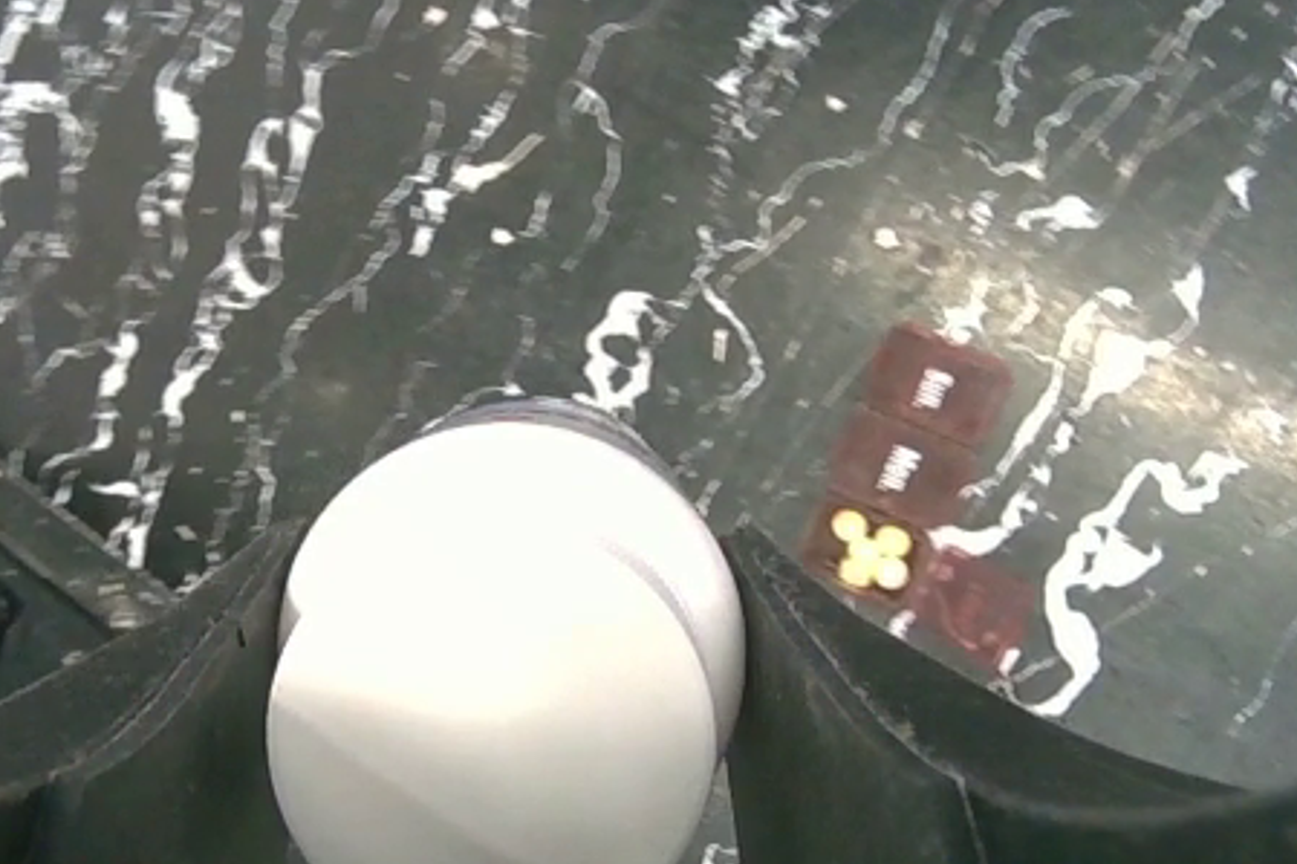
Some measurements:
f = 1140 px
how far apart the white bottle at <509, 674> and the reddish pill box at <940, 385>
(in inches) About 11 inches.
Which is nearer to the camera, would you say: the reddish pill box at <940, 385> or the white bottle? The white bottle.
I'm curious how wide the reddish pill box at <940, 385> is. (in inches) About 1 inch.
